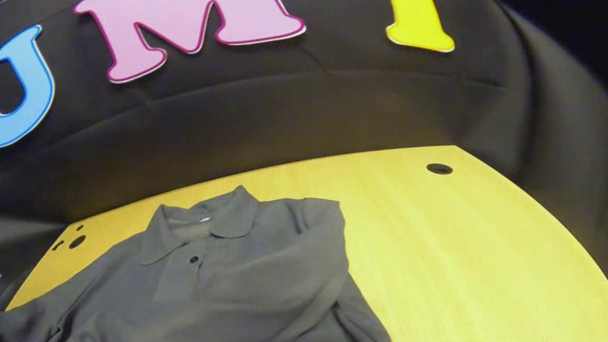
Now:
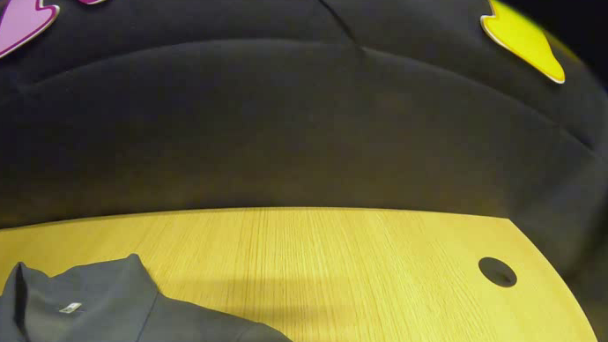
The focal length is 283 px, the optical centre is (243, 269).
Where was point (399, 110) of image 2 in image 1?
[354, 99]
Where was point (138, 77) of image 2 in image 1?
[224, 99]
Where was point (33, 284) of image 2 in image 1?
[171, 216]
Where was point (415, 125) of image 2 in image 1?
[364, 104]
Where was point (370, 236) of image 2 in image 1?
[357, 165]
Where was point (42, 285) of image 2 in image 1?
[178, 215]
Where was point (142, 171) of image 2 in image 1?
[227, 150]
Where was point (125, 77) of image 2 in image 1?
[217, 99]
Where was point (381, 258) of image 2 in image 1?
[364, 172]
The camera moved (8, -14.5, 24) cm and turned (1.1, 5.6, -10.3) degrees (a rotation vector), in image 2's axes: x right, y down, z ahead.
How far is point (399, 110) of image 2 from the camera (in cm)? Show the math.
In image 1: (354, 99)
Lens distortion: too large to triangulate
Depth by eye ≈ 19.4 cm
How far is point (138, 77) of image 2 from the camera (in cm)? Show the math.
In image 1: (224, 99)
Lens distortion: too large to triangulate
Depth by eye ≈ 18.1 cm
